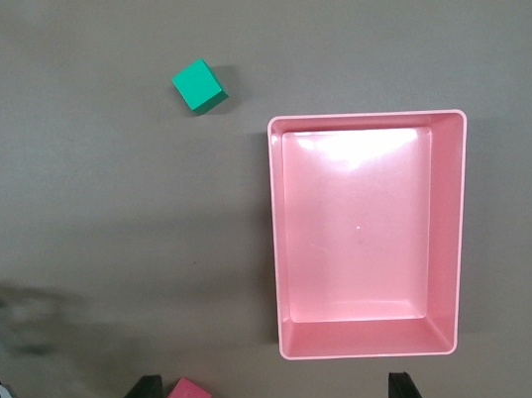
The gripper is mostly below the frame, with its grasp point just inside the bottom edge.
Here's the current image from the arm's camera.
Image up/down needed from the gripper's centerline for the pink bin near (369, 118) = up
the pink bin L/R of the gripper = right
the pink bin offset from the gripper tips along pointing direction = 332 millimeters
